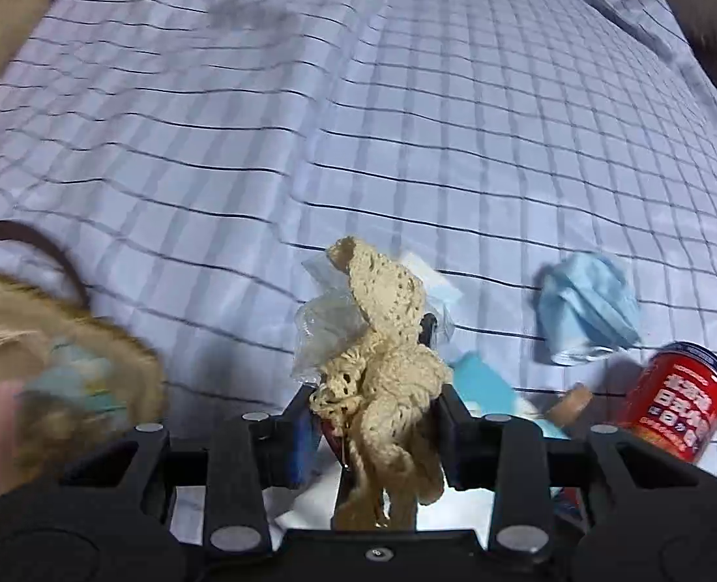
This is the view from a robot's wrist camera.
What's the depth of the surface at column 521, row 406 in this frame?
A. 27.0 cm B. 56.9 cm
A
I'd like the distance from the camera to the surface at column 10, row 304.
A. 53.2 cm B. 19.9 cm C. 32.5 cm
B
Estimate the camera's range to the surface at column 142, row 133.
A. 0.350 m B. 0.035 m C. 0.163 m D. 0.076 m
A
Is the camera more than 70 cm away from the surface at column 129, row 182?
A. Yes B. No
B
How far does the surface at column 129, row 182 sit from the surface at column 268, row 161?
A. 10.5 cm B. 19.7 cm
A
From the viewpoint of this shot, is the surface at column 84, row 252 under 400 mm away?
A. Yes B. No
A
